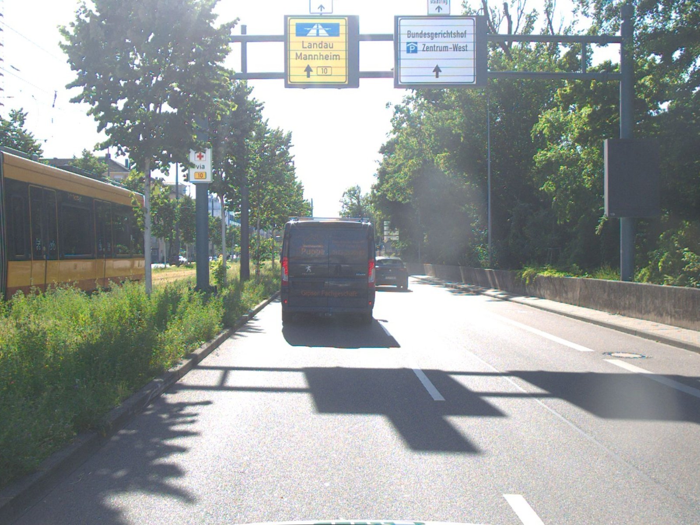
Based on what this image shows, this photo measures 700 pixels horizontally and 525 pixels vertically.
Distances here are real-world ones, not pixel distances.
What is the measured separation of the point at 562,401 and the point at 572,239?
21.9 meters

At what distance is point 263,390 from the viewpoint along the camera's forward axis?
25.5ft

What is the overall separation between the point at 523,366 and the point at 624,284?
29.4ft

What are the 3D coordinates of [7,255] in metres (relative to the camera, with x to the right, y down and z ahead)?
(-6.79, -0.14, 13.85)

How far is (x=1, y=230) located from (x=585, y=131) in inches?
653

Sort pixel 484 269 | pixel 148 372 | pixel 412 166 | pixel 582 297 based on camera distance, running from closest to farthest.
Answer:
pixel 148 372 < pixel 582 297 < pixel 484 269 < pixel 412 166

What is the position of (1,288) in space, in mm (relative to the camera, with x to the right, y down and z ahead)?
(-6804, 487, 13642)

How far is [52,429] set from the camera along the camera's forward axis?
5.18 meters

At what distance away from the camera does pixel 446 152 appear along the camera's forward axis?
1672 inches

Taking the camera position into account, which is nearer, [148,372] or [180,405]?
[180,405]

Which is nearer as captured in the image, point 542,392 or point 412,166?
point 542,392

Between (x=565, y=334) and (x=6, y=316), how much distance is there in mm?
9921

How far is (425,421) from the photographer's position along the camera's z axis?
6.57 m

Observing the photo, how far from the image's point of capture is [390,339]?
12473 millimetres

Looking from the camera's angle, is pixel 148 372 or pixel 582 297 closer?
pixel 148 372

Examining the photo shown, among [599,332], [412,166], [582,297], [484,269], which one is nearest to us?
[599,332]

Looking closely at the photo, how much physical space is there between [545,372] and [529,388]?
1062 mm

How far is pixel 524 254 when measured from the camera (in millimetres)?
32260

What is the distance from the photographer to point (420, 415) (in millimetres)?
6658

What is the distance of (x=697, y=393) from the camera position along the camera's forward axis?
26.6 ft

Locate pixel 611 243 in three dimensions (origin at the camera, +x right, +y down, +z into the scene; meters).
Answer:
(9.12, -0.63, 24.91)

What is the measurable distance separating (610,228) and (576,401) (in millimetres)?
18931

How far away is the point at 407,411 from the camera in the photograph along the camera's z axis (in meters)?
6.93
